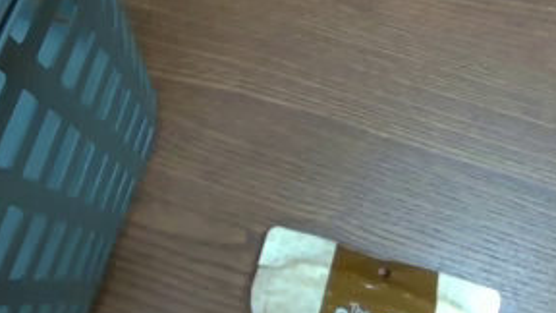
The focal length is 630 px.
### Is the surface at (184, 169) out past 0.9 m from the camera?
nope

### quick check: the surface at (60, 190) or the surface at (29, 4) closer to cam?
surface at (29, 4)

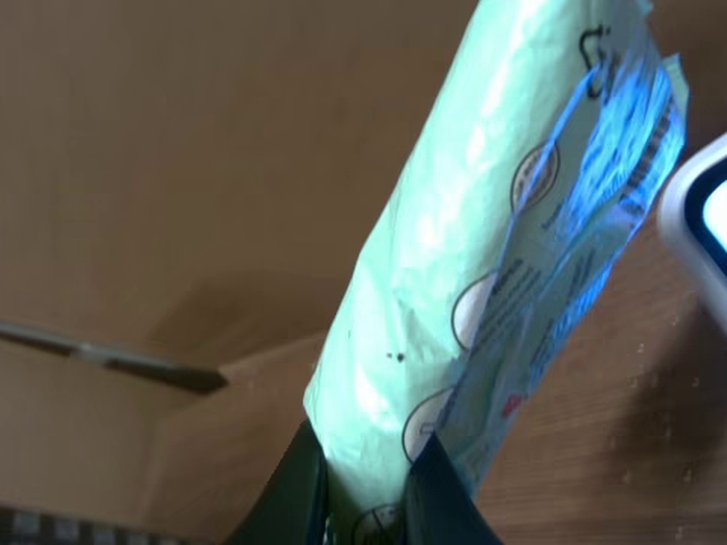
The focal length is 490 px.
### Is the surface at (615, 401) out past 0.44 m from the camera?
nope

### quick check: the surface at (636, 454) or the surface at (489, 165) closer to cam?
surface at (489, 165)

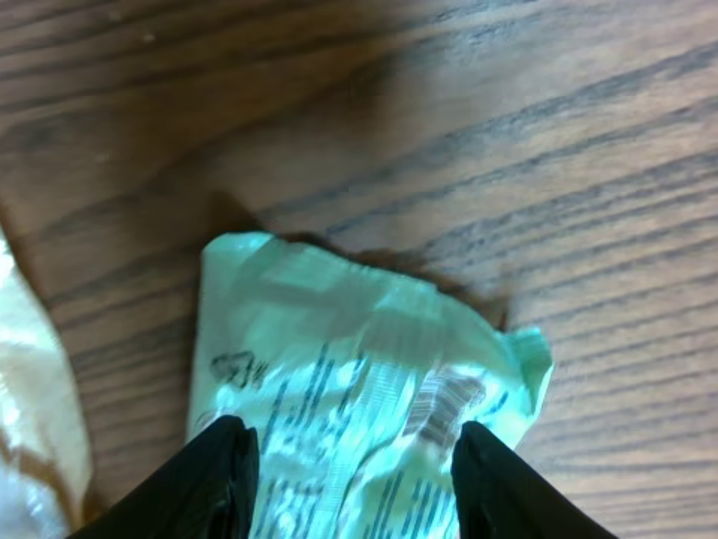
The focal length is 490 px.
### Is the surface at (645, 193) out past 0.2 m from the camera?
nope

